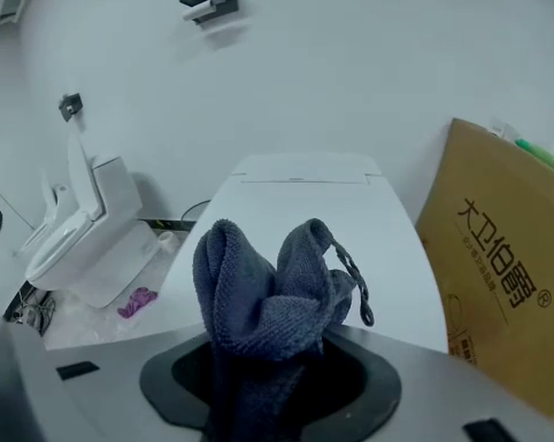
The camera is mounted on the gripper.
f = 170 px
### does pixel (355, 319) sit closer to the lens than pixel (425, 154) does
yes

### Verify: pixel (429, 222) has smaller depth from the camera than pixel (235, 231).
no

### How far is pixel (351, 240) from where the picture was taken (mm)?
245

